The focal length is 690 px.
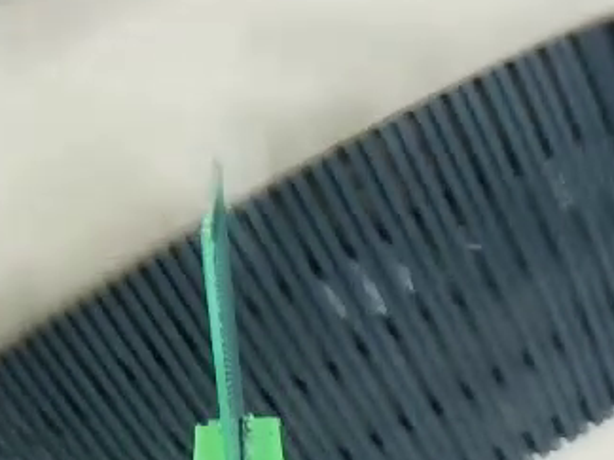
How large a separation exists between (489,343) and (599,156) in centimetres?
9.8

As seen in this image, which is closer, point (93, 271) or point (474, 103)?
point (474, 103)

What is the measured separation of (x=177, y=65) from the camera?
0.939 ft

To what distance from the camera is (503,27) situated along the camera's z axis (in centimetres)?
29.0

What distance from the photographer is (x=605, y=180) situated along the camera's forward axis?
0.29 metres

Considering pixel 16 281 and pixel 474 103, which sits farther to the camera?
pixel 16 281

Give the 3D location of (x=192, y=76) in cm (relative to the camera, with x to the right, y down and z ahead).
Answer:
(-4.9, -6.6, 28.7)

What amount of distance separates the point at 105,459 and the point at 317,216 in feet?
0.50

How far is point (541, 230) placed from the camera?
0.29 metres

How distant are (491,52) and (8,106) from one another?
0.22 meters

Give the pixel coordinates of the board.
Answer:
(216, 294)

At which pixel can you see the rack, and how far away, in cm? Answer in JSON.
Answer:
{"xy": [429, 334], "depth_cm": 29.8}

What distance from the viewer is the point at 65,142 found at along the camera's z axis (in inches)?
11.41

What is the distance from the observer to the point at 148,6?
280 mm

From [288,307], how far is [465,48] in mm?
138

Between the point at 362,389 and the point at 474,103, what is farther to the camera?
the point at 362,389

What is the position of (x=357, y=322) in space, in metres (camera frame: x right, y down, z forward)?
(0.022, 0.040, 0.294)

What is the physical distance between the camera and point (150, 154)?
0.29m

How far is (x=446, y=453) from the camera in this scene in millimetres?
313
